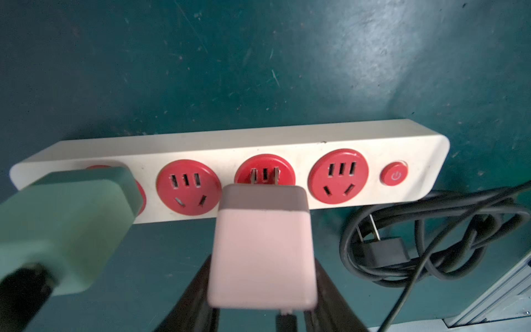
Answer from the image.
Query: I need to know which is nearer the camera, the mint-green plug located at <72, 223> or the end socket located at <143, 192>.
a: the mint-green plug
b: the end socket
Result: a
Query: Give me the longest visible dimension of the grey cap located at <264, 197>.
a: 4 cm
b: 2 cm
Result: a
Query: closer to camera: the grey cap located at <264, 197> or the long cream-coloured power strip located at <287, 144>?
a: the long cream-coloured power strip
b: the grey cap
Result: b
